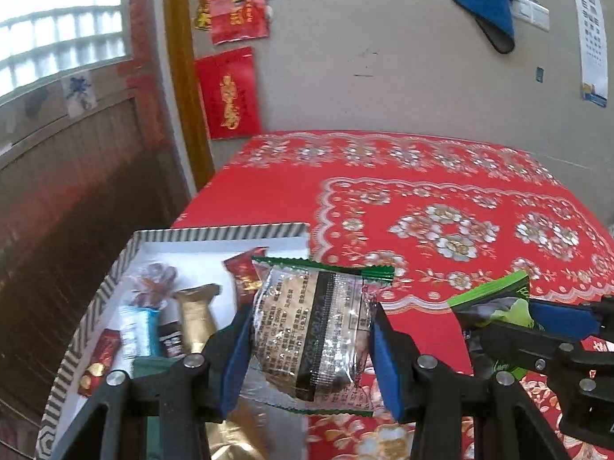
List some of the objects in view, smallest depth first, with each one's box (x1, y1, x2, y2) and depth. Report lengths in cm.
dark green package: [448, 271, 543, 380], 11.1 cm
gold foil snack package: [173, 284, 221, 354], 17.1 cm
red snack package: [78, 329, 121, 397], 20.9 cm
red snack package: [224, 247, 268, 307], 24.5 cm
red paper envelope: [195, 47, 261, 140], 64.1 cm

